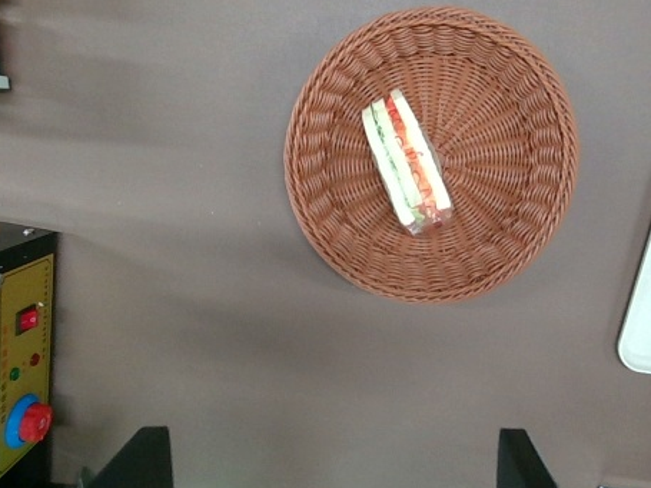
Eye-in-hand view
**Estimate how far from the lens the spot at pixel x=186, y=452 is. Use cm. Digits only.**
71.0

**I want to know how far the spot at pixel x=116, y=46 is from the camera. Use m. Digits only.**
0.610

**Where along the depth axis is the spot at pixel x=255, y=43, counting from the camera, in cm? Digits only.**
59.6

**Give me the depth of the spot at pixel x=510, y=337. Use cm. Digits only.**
63.8

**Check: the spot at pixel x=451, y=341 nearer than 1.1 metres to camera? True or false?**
True

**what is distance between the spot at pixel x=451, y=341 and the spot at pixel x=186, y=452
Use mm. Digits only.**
361

